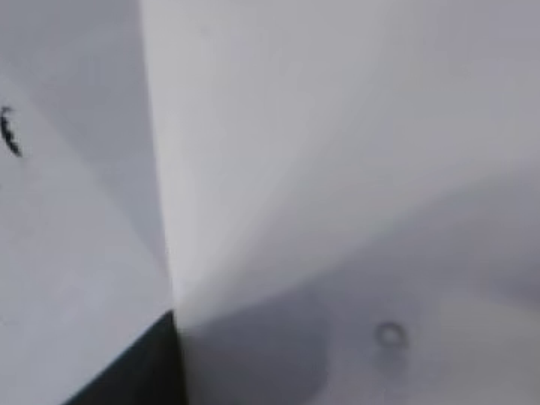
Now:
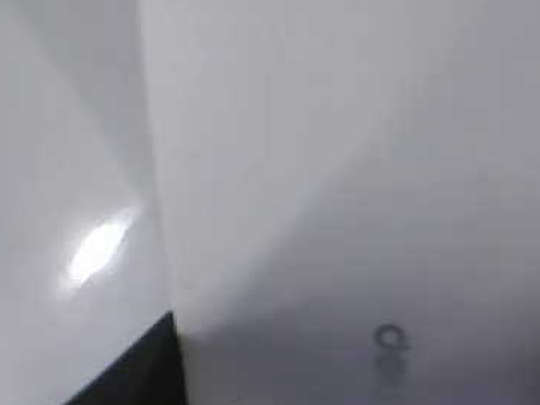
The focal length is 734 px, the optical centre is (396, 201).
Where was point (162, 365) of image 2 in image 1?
on the gripper
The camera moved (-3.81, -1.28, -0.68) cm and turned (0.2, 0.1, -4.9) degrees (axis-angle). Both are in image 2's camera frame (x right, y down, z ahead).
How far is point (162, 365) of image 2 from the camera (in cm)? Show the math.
Match in image 1: it moves with the camera, so can't triangulate
Estimated depth ≈ 9.9 cm
